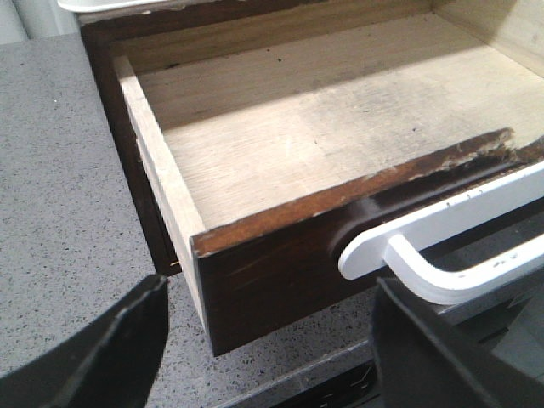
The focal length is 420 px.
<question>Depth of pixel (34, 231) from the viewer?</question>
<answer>about 14.9in</answer>
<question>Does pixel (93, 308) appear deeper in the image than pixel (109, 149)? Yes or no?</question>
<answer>no</answer>
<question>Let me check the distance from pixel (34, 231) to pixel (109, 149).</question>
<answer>about 4.8in</answer>
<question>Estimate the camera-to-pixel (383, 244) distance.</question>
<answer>about 6.6in</answer>
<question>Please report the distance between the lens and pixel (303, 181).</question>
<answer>about 10.1in</answer>
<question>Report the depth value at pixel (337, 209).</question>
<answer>about 5.8in</answer>
